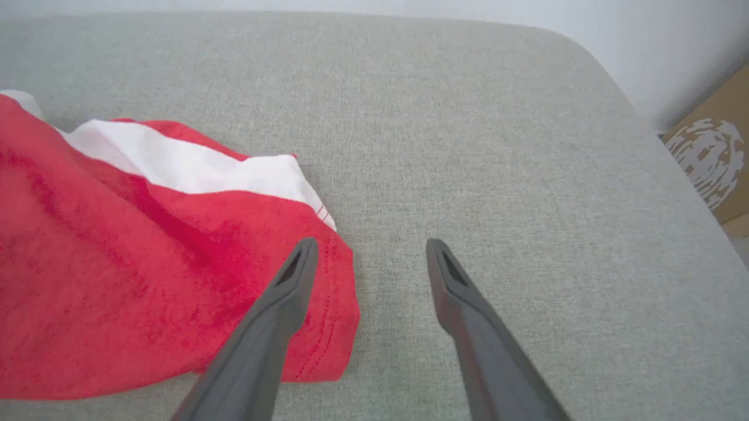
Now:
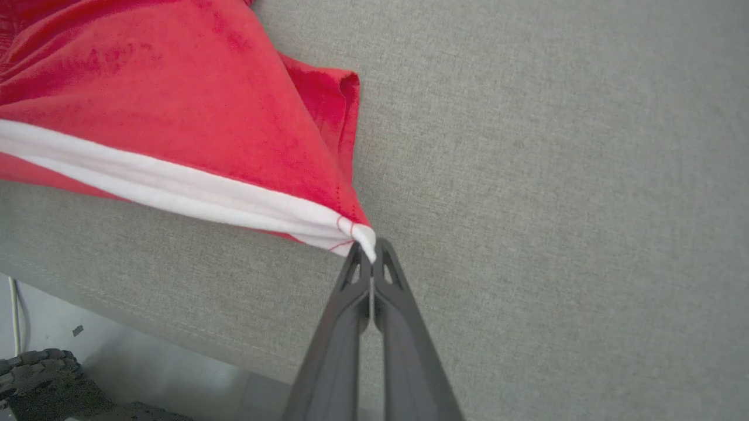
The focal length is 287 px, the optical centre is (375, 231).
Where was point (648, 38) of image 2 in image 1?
[488, 104]
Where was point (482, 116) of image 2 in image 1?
[350, 219]
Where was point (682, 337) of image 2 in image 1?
[634, 397]
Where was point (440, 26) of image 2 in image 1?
[290, 139]
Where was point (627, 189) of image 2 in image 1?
[517, 252]
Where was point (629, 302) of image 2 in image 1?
[565, 378]
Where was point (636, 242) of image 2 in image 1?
[546, 307]
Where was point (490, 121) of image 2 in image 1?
[360, 222]
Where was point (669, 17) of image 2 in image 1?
[502, 81]
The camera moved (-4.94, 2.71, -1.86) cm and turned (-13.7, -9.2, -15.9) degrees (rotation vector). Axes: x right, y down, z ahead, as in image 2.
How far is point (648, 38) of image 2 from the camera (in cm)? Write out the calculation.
In image 1: (488, 104)
Lens distortion: too large to triangulate
Depth by eye ≈ 21.3 cm
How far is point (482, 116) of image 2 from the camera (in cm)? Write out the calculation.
In image 1: (350, 219)
Lens distortion: small
Without the rotation = (350, 219) rotated by (13.7, 9.2, 15.9) degrees = (410, 149)
Shift in x = 410 - 482 = -72 px
Pixels from centre = 410 - 375 = 35 px
Depth = (focal length × move right - pixels from centre × move ahead) / shift = (287 × (-4.94) - 35 × (-1.86)) / (-72) = (-1417.78 - (-65.1)) / (-72) = -1352.68 / (-72) = 18.8 cm
